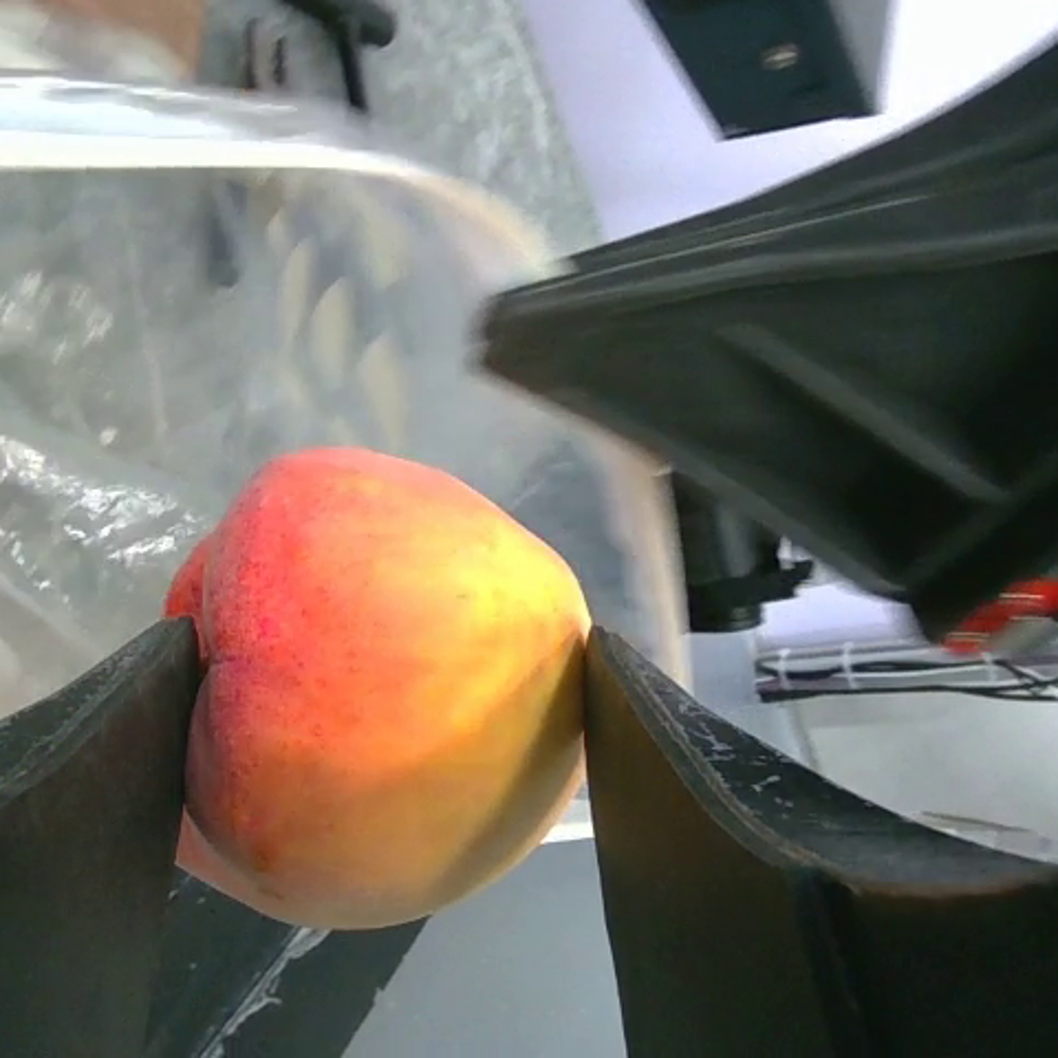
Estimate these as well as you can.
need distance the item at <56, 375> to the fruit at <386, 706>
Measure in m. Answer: 0.254 m
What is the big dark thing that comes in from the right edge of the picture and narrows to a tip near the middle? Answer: It looks like a black, tapered gripper finger.
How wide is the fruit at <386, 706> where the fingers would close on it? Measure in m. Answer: 0.053 m
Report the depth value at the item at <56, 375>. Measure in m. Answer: 0.331 m
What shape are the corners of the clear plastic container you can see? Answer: Rounded
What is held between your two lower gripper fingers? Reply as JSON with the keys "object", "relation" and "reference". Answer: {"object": "peach-like fruit", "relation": "between", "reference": "two lower gripper fingers"}
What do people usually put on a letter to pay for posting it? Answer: A postage stamp
